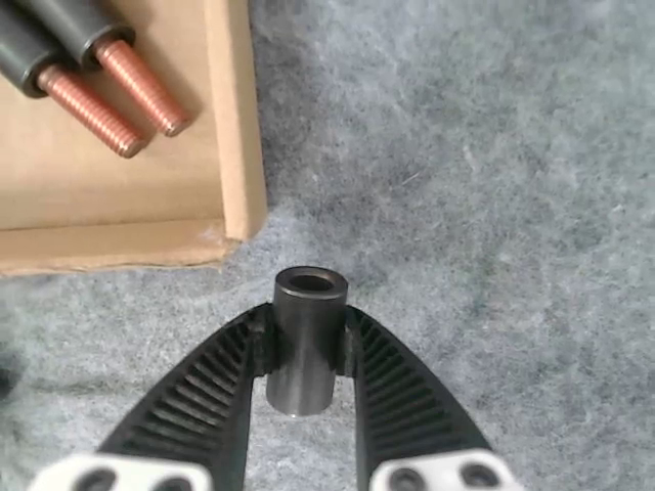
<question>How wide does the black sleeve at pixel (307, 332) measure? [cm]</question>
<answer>I'd say 1.7 cm.</answer>
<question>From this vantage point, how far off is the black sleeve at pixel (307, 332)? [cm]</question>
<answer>That's 11.6 cm.</answer>
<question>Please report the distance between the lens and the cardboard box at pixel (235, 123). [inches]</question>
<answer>It's about 4.3 in away.</answer>
